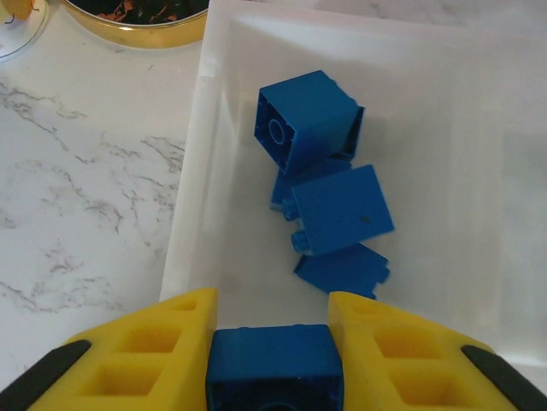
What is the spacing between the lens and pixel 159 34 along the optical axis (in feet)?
0.698

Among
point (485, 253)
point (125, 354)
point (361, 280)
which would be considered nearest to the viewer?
point (125, 354)

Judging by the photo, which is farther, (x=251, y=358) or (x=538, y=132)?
(x=538, y=132)

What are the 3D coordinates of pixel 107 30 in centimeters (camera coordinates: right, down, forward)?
(-10.6, -11.2, 21.4)

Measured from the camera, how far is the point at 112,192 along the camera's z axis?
21.1 centimetres

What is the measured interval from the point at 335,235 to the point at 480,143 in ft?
0.240

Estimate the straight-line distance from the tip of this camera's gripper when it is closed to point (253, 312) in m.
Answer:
0.113

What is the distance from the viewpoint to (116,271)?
204 millimetres

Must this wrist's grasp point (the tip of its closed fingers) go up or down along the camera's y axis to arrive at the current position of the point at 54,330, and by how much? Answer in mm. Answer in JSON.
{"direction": "down", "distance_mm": 46}

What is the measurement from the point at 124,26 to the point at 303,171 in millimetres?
146

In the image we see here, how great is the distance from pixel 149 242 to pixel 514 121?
254 mm

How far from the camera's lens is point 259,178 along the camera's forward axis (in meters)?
0.213

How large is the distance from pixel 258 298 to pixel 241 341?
0.125m

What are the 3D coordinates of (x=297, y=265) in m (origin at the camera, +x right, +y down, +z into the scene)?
(0.014, 0.036, 0.196)

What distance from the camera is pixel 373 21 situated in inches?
5.85

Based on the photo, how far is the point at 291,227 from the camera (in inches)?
8.24

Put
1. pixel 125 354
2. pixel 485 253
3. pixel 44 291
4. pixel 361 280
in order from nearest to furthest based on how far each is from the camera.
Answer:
pixel 125 354 < pixel 485 253 < pixel 361 280 < pixel 44 291

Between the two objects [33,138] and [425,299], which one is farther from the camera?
[33,138]

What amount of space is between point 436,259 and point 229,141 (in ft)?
0.444

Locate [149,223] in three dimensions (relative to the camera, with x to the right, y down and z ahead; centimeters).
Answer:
(-7.7, 1.2, 20.9)

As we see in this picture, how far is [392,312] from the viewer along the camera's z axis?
0.078m

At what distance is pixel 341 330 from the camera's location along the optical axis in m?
0.076

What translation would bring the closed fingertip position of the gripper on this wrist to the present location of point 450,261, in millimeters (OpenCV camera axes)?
(71, -7, 38)

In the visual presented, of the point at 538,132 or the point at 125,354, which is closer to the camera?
the point at 125,354

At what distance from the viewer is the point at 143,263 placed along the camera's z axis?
20.6 cm

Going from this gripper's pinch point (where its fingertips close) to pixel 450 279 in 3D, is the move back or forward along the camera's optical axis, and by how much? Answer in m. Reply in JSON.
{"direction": "forward", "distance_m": 0.037}

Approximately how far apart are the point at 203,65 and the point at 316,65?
0.058 m
